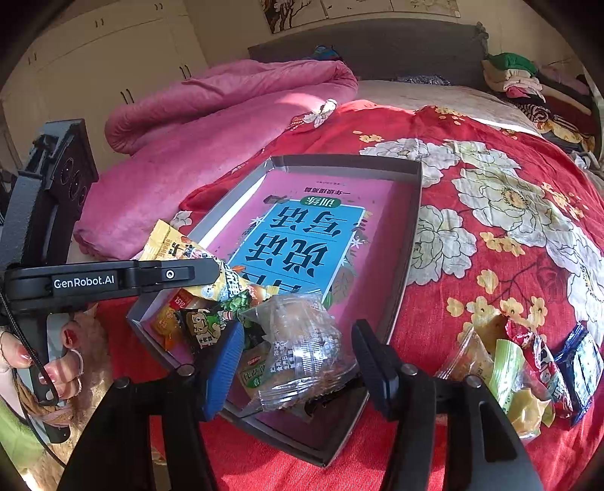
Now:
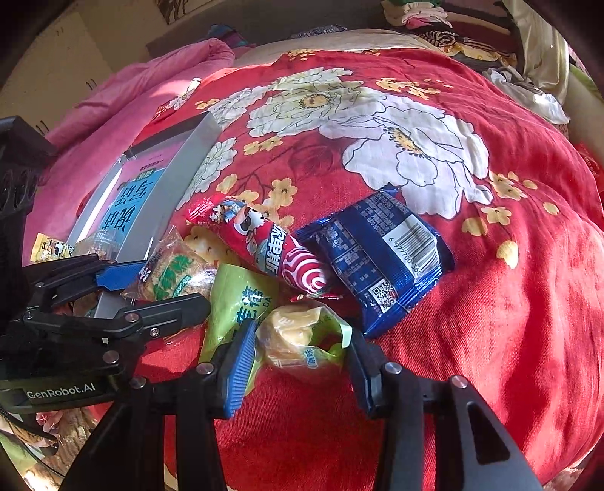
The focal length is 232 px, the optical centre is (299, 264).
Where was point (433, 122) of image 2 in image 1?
[597, 264]
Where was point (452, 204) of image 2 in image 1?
out of view
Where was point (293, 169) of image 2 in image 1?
[543, 290]
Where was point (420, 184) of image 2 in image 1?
[592, 321]
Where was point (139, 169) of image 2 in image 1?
[302, 188]
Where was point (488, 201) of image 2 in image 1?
out of view
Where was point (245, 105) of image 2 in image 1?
[439, 167]
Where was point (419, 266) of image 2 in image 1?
out of view
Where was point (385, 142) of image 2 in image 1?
[581, 280]
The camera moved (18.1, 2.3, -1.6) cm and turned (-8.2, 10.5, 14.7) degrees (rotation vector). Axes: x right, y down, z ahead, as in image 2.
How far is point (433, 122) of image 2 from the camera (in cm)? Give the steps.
Match in image 1: (597, 264)
Lens distortion: too large to triangulate
Depth by eye ~ 14.3 cm
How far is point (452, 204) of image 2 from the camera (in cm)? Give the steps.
Match in image 1: out of view, so can't triangulate
Depth by eye ~ 12.3 cm
